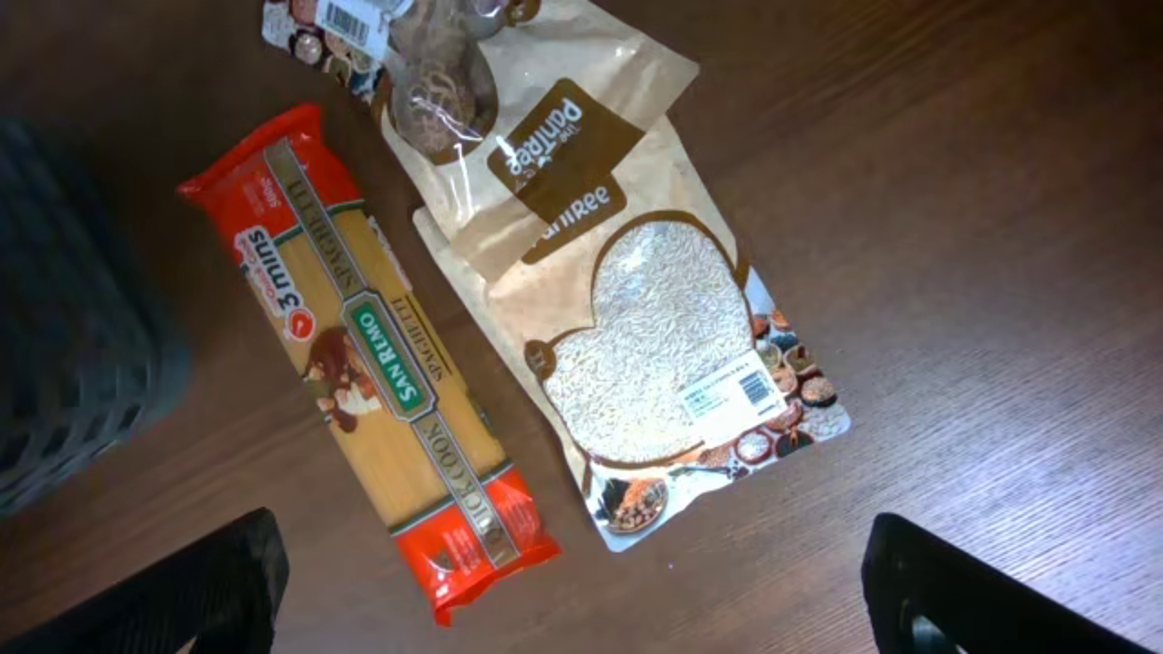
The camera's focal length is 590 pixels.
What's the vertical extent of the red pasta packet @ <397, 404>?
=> I'd say 3.5 cm.
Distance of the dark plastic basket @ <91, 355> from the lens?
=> Roughly 30.6 cm.
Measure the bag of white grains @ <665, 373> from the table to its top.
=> It stands 2.3 cm high.
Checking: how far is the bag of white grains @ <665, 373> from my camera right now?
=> 33.0 cm or so.
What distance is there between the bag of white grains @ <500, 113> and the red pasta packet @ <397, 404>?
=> 17.4 cm or so.
